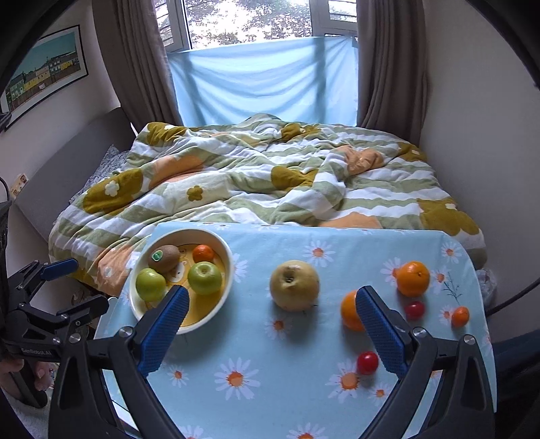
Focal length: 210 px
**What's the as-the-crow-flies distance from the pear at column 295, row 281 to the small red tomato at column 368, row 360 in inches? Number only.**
6

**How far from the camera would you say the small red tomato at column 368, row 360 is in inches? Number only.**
8

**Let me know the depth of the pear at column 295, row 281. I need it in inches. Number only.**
10

